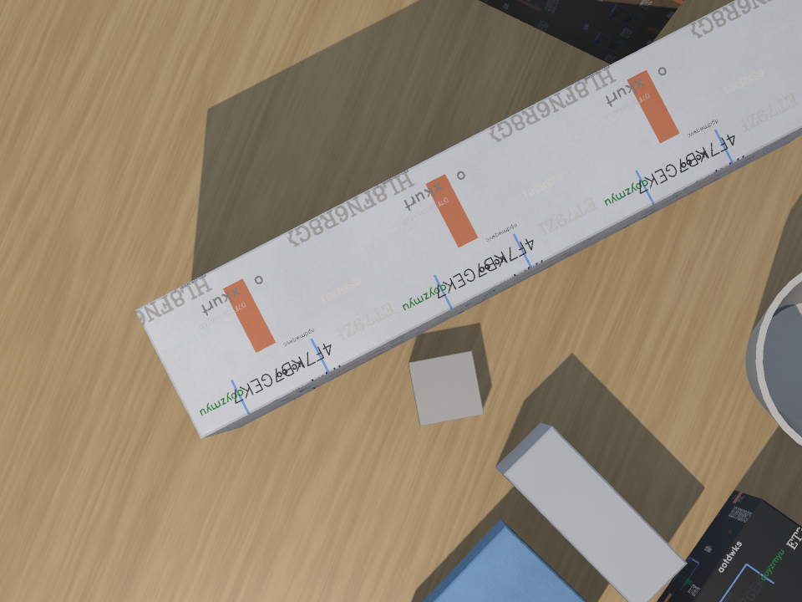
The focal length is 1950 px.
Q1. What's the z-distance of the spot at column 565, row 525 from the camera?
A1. 84.5 centimetres.

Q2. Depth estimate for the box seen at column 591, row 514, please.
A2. 84.5 centimetres.

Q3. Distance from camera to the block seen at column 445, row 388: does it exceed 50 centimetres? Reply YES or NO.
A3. YES.

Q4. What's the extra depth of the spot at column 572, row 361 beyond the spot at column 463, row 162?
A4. 18.0 centimetres.

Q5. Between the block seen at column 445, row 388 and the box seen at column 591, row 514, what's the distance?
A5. 9.3 centimetres.

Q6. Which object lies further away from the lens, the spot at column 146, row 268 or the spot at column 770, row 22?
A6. The spot at column 146, row 268.

